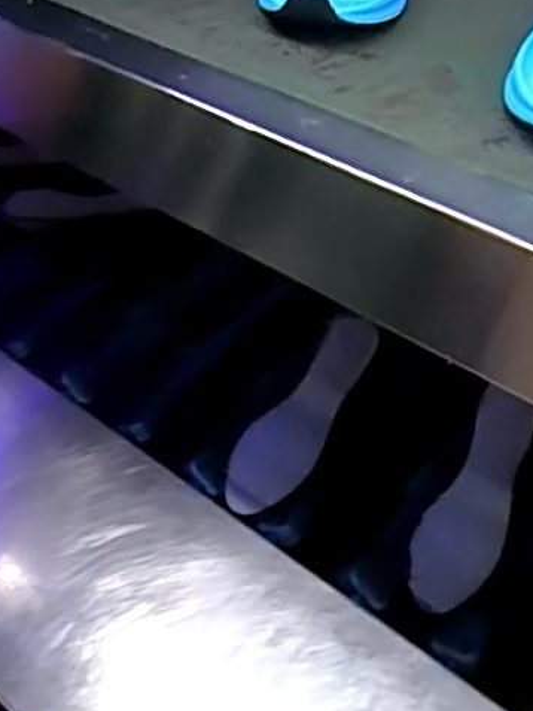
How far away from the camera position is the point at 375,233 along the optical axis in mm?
959

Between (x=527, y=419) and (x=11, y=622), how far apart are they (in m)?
0.494

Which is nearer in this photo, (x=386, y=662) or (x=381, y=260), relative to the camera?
(x=386, y=662)

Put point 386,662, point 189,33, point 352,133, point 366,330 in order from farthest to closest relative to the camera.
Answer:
point 366,330
point 386,662
point 189,33
point 352,133

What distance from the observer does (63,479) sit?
2.647ft

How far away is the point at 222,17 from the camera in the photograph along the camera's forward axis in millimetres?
557

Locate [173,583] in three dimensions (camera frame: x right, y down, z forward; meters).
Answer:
(-0.080, 0.195, 0.736)

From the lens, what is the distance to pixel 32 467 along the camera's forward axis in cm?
81.9

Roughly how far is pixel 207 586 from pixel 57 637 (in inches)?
5.15

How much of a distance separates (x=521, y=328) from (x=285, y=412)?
28.1cm

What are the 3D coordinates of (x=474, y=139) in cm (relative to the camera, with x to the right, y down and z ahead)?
(11.3, -11.8, 45.5)

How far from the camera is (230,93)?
47.5 cm

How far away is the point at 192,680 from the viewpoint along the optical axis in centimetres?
69.4

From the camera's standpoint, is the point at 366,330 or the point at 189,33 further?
the point at 366,330

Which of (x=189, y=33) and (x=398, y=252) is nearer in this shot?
(x=189, y=33)

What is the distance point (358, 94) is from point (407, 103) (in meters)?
0.029

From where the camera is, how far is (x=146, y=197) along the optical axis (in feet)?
3.506

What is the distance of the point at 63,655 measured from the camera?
0.703 metres

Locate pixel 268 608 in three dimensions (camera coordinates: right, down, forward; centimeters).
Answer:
(0.1, 21.1, 72.3)

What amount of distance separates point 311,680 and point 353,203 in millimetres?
490

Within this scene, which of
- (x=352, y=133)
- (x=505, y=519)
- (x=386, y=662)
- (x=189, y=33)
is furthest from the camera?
(x=505, y=519)

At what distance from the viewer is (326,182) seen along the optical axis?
2.994 feet

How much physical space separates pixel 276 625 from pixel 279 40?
1.513ft
